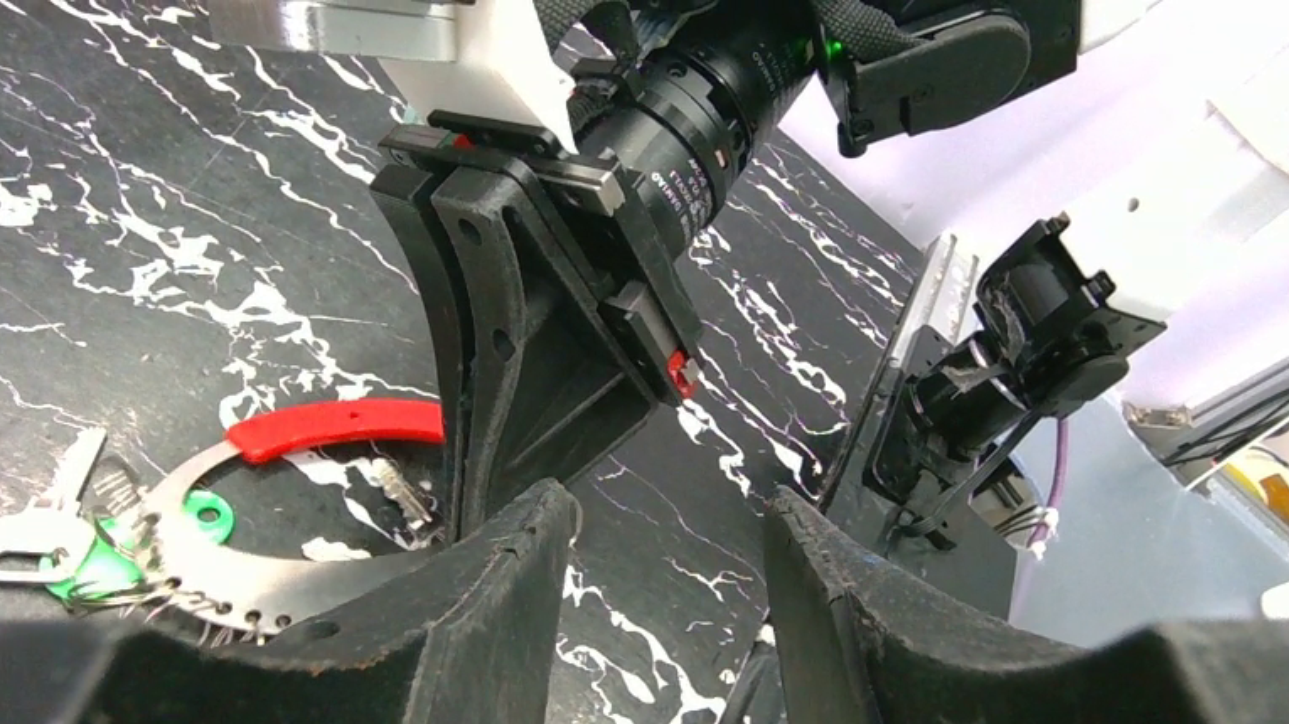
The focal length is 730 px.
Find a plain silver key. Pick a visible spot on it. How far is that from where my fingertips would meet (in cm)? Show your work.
Where the fingertips would meet: pixel (662, 498), depth ≈ 14.9 cm
Plain silver key: pixel (44, 531), depth ≈ 20.4 cm
Ahead = object depth − fingertip depth = 20.4 − 14.9 = 5.5 cm
Right of the fingertips ≈ -17.7 cm
Down from the fingertips ≈ 1.6 cm
Straight-line distance = √(ahead² + right² + down²) = √(5.5² + (-17.7)² + 1.6²) = 18.6 cm
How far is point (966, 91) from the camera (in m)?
0.223
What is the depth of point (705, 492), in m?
0.349
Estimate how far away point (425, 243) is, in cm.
19.2
